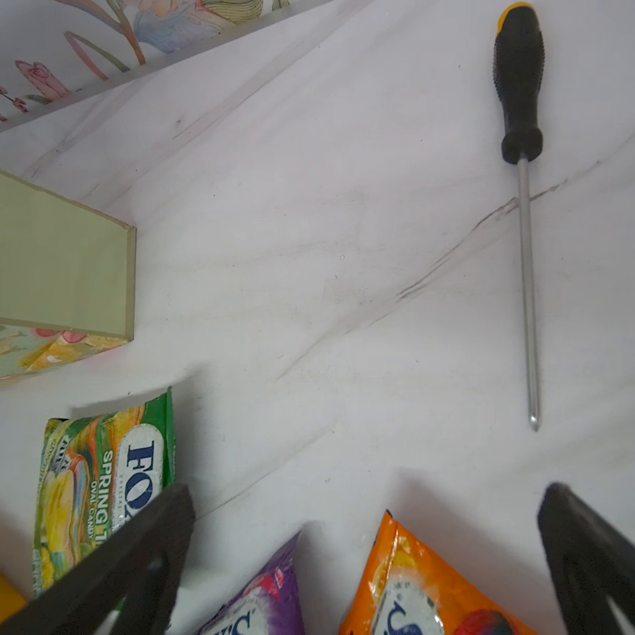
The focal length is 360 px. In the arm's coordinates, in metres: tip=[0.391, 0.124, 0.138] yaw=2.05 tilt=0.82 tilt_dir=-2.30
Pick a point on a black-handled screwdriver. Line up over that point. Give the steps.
Black-handled screwdriver: at (519, 82)
Going straight down, the gripper lands at: (435, 454)
Error right in the picture ≈ 0.070 m
Error up in the picture ≈ 0.202 m
Picture right, in the arm's axes = (cos(yaw), sin(yaw)) = (cos(2.05), sin(2.05)) = (-0.461, 0.887)
Picture up, in the arm's axes = (-sin(yaw), cos(yaw)) = (-0.887, -0.461)
Move = error right × picture right + error up × picture up = 0.070 × (-0.461, 0.887) + 0.202 × (-0.887, -0.461) = (-0.211, -0.031) m
Target = tip + move = (0.391, 0.124) + (-0.211, -0.031) = (0.180, 0.093) m
Distance to move = √((-0.211)² + (-0.031)²) = 0.213 m
Lined up already (within 0.02 m)? 0.213 ≥ 0.02, so no
